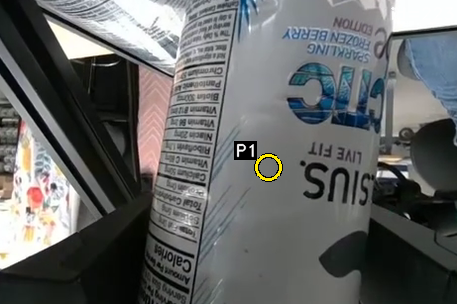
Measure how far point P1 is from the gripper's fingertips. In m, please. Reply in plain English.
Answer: Distance from the claw tips to point P1 is estimated at 0.043 m.
